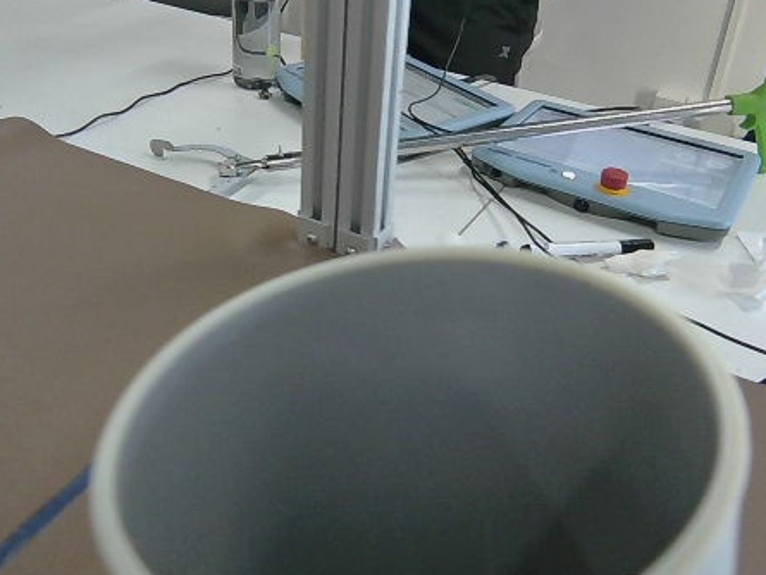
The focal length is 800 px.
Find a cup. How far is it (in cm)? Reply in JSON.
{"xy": [457, 427], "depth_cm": 15.0}
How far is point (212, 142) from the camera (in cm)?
99.4
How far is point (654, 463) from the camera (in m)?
0.123
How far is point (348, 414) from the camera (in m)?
0.146
